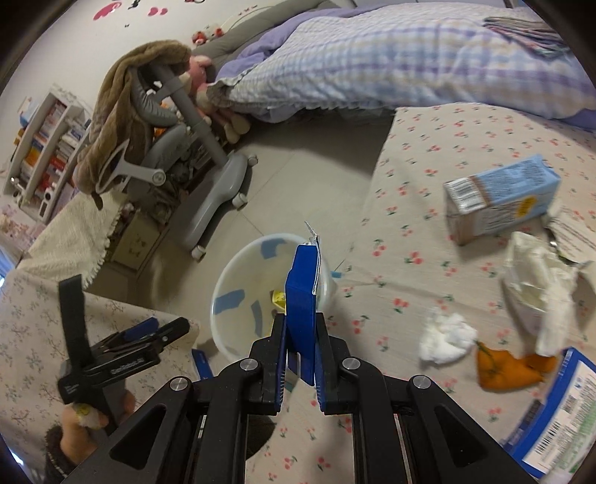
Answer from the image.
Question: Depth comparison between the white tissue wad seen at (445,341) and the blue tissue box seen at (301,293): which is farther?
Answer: white tissue wad

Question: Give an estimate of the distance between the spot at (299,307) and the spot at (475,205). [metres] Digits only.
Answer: 0.141

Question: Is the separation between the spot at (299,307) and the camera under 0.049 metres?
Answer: No

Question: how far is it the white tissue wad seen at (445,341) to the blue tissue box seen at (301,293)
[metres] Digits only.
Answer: 0.114

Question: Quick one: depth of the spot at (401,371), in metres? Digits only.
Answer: 0.151

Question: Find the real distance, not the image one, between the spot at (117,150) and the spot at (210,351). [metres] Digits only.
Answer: 0.796

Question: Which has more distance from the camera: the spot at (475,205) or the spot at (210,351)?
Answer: spot at (210,351)

